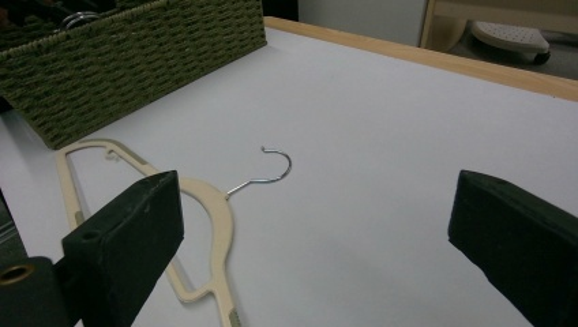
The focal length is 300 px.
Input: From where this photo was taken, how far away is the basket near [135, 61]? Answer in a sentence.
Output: From where the picture was taken, the basket near [135, 61] is about 0.391 m away.
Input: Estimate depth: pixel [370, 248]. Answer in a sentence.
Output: Pixel [370, 248] has a depth from the camera of 0.231 m.
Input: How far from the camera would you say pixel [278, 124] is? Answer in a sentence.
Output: Along the camera's viewing axis, pixel [278, 124] is 0.363 m out.
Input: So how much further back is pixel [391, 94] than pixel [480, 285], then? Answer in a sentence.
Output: Depth-wise, pixel [391, 94] exceeds pixel [480, 285] by 0.181 m.
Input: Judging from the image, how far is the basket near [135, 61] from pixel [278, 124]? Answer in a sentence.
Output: Measured in 3D, the distance from the basket near [135, 61] to pixel [278, 124] is 0.212 m.
